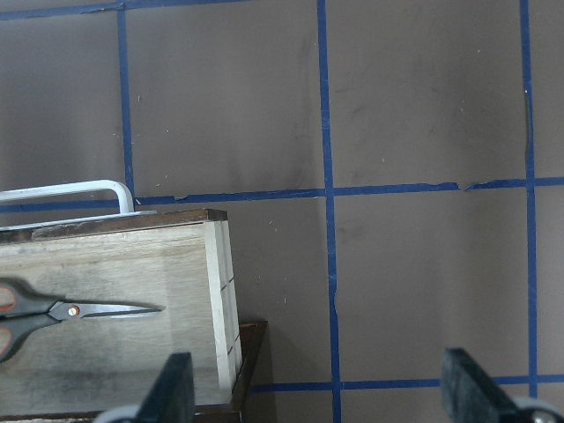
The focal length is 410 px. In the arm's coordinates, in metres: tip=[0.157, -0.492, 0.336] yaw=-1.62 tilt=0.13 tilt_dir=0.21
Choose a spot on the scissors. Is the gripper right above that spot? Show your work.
Scissors: at (28, 310)
Where the gripper would land: (306, 266)
Error right in the picture ≈ -0.266 m
Error up in the picture ≈ -0.025 m
Picture right, in the arm's axes = (cos(yaw), sin(yaw)) = (cos(-1.62), sin(-1.62)) = (-0.049, -0.999)
Picture up, in the arm's axes = (-sin(yaw), cos(yaw)) = (0.999, -0.049)
Move = error right · picture right + error up · picture up = -0.266 · (-0.049, -0.999) + (-0.025) · (0.999, -0.049) = (-0.012, 0.267) m
Goal = tip + move = (0.157, -0.492) + (-0.012, 0.267) = (0.145, -0.225) m
Distance to move = √((-0.012)² + 0.267²) = 0.267 m
Lined up (within 0.02 m)? 0.267 ≥ 0.02, so no
